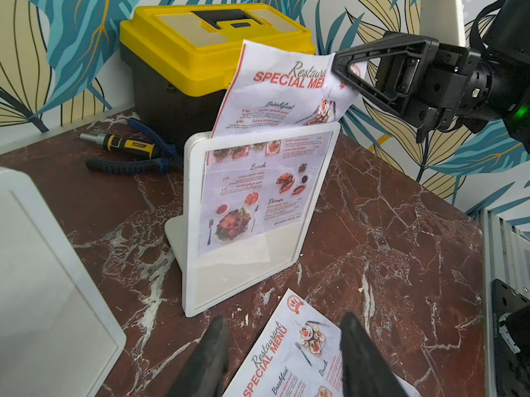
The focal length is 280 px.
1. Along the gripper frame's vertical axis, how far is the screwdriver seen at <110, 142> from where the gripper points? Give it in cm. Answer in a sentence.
The up/down move of the end effector in its own frame that lines it up with the screwdriver seen at <110, 142> is 8.0 cm down.
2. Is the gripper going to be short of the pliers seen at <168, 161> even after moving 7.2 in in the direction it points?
yes
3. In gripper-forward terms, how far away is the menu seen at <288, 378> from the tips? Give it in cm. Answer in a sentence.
The gripper's remaining advance to be level with the menu seen at <288, 378> is 11.9 cm.
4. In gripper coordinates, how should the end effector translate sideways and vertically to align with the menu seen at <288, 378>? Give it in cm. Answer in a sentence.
The sideways and vertical offset from the gripper's axis to the menu seen at <288, 378> is 0.6 cm to the right and 25.8 cm down.
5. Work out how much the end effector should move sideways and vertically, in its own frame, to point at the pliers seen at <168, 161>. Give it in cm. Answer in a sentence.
The alignment correction needed for the pliers seen at <168, 161> in the gripper's own frame is 18.5 cm to the left and 11.1 cm down.
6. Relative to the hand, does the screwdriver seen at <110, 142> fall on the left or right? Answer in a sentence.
Compared with the jaws, the screwdriver seen at <110, 142> is off to the left.
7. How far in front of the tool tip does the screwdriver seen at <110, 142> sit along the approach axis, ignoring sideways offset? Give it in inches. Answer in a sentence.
For the fingertips to be even with the screwdriver seen at <110, 142>, the arm must advance 13.5 in.
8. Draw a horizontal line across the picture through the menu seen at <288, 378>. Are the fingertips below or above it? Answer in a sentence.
In the picture, the fingertips are above the menu seen at <288, 378>.
